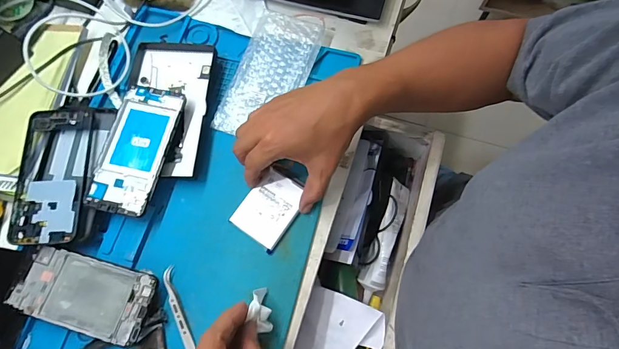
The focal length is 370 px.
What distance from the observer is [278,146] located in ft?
1.19

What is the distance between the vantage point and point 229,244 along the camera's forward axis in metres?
0.42

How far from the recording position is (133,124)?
0.44m

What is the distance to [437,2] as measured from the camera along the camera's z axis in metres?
1.42

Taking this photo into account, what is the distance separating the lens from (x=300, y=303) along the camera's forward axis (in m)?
0.41

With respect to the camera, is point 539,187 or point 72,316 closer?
point 539,187

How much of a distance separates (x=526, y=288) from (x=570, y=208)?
0.06m

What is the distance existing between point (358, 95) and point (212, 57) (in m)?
0.23

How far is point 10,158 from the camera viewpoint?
0.45 metres

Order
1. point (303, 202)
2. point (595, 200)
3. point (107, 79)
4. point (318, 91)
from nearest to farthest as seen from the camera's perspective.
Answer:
1. point (595, 200)
2. point (318, 91)
3. point (303, 202)
4. point (107, 79)

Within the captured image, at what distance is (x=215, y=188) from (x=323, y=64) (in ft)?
0.70

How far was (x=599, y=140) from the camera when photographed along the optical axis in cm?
25.7

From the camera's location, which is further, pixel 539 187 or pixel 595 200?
pixel 539 187

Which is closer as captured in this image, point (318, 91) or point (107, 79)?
point (318, 91)

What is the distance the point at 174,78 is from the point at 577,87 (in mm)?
442

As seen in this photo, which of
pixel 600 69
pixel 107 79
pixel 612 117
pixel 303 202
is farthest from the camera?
pixel 107 79

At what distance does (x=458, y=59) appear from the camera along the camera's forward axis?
0.38 m

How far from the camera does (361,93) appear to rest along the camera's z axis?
0.36 metres

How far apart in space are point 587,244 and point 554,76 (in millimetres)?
167

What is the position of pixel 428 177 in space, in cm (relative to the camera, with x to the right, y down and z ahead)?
(15.2, 0.4, 47.1)

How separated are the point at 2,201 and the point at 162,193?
0.19 metres

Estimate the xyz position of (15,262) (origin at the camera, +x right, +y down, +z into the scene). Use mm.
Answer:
(-330, 99, 412)

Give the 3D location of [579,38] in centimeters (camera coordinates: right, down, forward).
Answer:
(23.4, -11.8, 31.8)
